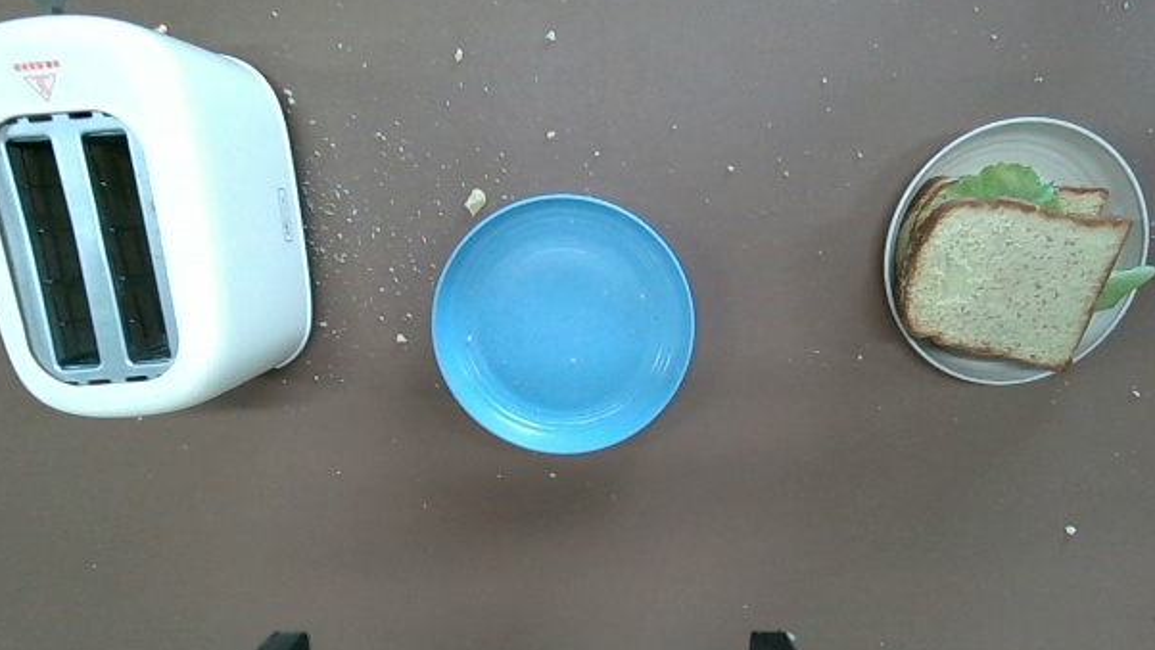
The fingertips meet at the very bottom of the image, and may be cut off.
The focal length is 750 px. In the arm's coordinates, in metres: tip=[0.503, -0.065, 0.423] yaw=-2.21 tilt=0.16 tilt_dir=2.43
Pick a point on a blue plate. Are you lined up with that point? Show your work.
Blue plate: at (563, 305)
Spot straight below the gripper: (572, 313)
Offset right in the picture ≈ -0.007 m
Offset up in the picture ≈ 0.006 m
Picture right, in the arm's axes = (cos(yaw), sin(yaw)) = (cos(-2.21), sin(-2.21)) = (-0.597, -0.803)
Picture up, in the arm's axes = (-sin(yaw), cos(yaw)) = (0.803, -0.597)
Move = offset right × picture right + offset up × picture up = -0.007 × (-0.597, -0.803) + 0.006 × (0.803, -0.597) = (0.009, 0.002) m
Goal = tip + move = (0.503, -0.065) + (0.009, 0.002) = (0.512, -0.063) m
Length of the move = √(0.009² + 0.002²) = 0.009 m
Lined up (within 0.02 m)? 0.009 < 0.02, so yes
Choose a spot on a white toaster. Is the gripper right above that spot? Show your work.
White toaster: at (127, 177)
Spot straight below the gripper: (572, 313)
Offset right in the picture ≈ -0.253 m
Offset up in the picture ≈ 0.109 m
Picture right, in the arm's axes = (cos(yaw), sin(yaw)) = (cos(-2.21), sin(-2.21)) = (-0.597, -0.803)
Picture up, in the arm's axes = (-sin(yaw), cos(yaw)) = (0.803, -0.597)
Move = offset right × picture right + offset up × picture up = -0.253 × (-0.597, -0.803) + 0.109 × (0.803, -0.597) = (0.239, 0.138) m
Goal = tip + move = (0.503, -0.065) + (0.239, 0.138) = (0.742, 0.073) m
Length of the move = √(0.239² + 0.138²) = 0.276 m
Lined up (within 0.02 m)? 0.276 ≥ 0.02, so no
